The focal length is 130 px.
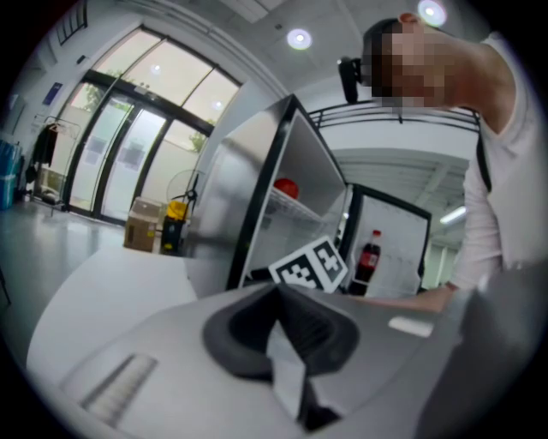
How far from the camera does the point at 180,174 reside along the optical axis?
2.103m

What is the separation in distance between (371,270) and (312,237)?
9.68 inches

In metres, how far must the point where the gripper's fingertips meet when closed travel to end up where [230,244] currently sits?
0.103

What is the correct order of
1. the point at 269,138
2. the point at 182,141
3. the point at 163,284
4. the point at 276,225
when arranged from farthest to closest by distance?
the point at 182,141, the point at 276,225, the point at 163,284, the point at 269,138

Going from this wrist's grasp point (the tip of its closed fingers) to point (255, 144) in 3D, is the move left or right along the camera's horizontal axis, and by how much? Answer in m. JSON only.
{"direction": "left", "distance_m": 0.043}

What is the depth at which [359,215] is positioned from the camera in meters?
0.417

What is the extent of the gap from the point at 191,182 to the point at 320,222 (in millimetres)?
2698

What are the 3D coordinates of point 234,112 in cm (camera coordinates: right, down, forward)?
(-97.1, -254.2, 248.5)

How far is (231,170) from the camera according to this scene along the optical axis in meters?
0.249

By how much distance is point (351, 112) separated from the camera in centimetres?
180.9

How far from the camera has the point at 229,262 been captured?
0.570ft

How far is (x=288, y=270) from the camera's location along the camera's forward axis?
160 millimetres

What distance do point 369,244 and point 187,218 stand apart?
102.51 inches

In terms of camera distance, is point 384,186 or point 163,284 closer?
point 163,284

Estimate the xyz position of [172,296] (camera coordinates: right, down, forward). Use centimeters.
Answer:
(-23.9, 17.9, 22.7)

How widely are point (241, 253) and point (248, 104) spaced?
3948 millimetres

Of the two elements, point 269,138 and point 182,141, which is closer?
point 269,138

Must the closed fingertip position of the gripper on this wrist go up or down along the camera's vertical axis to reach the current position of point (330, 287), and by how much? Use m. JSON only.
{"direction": "down", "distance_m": 0.027}

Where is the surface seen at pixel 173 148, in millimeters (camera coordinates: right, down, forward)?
(-2106, -1466, 2070)

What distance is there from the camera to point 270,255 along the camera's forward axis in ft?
1.693

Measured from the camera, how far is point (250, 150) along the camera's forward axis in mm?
217

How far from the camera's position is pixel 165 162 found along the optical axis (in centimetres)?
203.2

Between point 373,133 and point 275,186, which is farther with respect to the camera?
point 373,133

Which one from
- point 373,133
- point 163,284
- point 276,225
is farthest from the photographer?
point 373,133

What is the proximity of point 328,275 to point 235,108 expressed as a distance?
373.1cm

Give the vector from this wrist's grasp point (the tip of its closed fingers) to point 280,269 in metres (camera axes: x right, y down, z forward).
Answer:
(-0.001, 0.014, 0.056)

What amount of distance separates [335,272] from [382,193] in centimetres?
45.9
